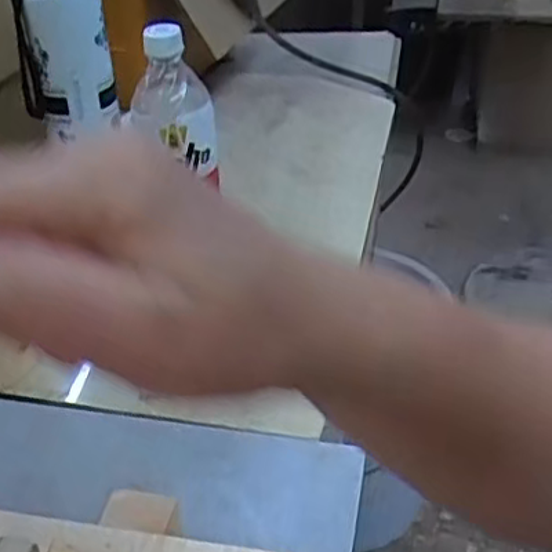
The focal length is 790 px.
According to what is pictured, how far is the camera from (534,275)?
1714 millimetres

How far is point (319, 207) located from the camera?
0.729 metres

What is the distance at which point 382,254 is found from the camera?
45.58 inches

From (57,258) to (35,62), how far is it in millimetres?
589

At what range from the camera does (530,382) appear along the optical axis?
26.8 centimetres

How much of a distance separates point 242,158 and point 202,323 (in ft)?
2.112

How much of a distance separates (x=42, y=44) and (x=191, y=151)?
0.596 ft

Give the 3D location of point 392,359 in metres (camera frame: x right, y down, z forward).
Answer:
(0.031, 0.022, 0.216)

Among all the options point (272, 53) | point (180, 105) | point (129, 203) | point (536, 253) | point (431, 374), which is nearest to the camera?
point (129, 203)

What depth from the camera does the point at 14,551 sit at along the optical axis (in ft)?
1.046

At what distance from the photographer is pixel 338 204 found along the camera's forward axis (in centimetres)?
72.6

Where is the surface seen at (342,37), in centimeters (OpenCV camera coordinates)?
(9.4, -33.5, 111.0)

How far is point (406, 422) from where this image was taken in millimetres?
221

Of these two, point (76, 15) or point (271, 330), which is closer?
point (271, 330)

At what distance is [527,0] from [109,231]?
202.2 centimetres

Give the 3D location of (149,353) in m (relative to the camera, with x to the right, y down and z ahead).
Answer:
(-0.026, 0.016, 0.166)

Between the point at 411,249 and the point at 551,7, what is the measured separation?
66.4 centimetres

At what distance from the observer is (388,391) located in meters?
0.216

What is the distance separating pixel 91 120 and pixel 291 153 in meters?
0.202

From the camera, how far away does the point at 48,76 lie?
2.281 feet

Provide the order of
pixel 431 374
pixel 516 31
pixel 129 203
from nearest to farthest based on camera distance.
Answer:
pixel 129 203
pixel 431 374
pixel 516 31

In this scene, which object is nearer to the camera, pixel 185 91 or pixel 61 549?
pixel 61 549

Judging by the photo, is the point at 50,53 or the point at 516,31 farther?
the point at 516,31
